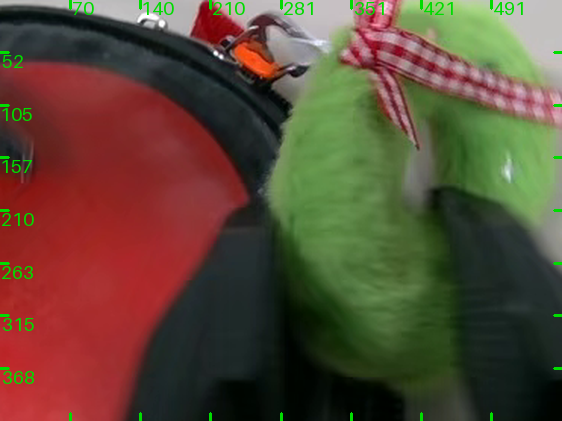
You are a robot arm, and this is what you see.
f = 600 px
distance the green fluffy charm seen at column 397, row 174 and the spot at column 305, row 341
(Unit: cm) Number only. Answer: 2.8
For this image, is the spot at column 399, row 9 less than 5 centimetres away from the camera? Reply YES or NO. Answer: NO.
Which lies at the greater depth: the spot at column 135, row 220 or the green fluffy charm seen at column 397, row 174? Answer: spot at column 135, row 220
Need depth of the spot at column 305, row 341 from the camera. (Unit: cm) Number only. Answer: 8.7
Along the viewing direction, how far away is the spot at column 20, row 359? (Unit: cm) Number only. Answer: 10.5
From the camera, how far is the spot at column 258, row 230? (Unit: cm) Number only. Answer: 8.2
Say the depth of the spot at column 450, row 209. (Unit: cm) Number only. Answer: 8.7
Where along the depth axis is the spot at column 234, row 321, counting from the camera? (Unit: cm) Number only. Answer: 6.9
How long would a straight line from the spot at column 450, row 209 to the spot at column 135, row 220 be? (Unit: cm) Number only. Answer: 6.2
